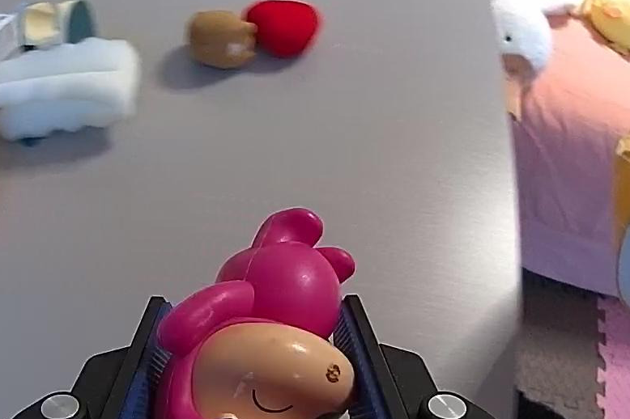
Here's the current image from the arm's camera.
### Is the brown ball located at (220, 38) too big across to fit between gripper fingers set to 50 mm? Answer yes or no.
no

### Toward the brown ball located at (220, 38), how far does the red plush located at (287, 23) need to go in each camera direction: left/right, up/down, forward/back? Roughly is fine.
left by 38 mm, then down by 14 mm, then back by 15 mm

